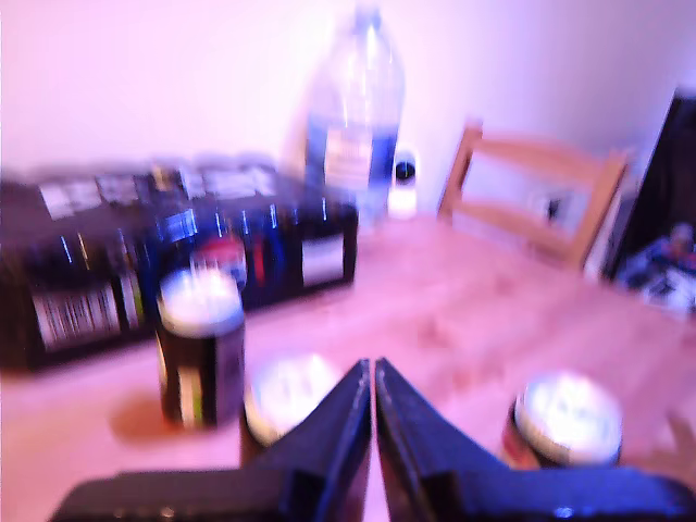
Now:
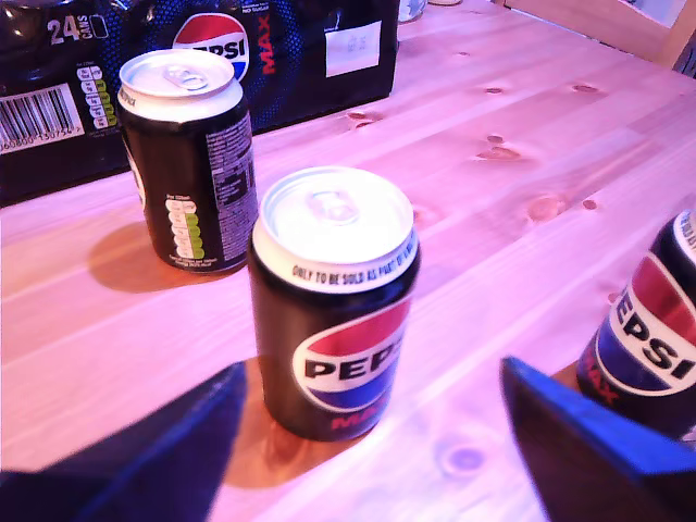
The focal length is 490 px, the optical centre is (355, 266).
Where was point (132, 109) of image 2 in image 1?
[168, 317]
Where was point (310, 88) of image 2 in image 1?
[289, 284]
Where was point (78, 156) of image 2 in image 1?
[110, 339]
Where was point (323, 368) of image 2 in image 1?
hidden
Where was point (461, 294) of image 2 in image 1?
hidden
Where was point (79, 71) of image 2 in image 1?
[122, 279]
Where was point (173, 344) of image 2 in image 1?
hidden
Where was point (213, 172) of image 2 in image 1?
[217, 357]
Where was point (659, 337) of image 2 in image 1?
hidden
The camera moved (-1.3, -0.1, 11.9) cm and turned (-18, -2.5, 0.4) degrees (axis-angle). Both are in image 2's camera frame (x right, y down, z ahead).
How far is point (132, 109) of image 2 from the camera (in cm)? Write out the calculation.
Same point in image 1: (168, 317)
Lens distortion: small
Corrected for the turn = (168, 317) rotated by (18, 2.5, -0.4) degrees = (189, 163)
Parallax in x = 189 - 132 = 57 px
Pixels from centre = 189 - 355 = -166 px
Depth = (focal length * move right - pixels from centre * move ahead) / parallax = (490 * (-1.3) - (-166) * 11.9) / 57 = (-637 - (-1975.4)) / 57 = 1338.4 / 57 = 23.5 cm
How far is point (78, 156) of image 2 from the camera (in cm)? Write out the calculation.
Same point in image 1: (110, 339)
Lens distortion: small
Corrected for the turn = (110, 339) rotated by (18, 2.5, -0.4) degrees = (136, 185)
Parallax in x = 136 - 78 = 58 px
Pixels from centre = 136 - 355 = -219 px
Depth = (focal length * move right - pixels from centre * move ahead) / parallax = (490 * (-1.3) - (-219) * 11.9) / 58 = (-637 - (-2606.1)) / 58 = 1969.1 / 58 = 33.9 cm
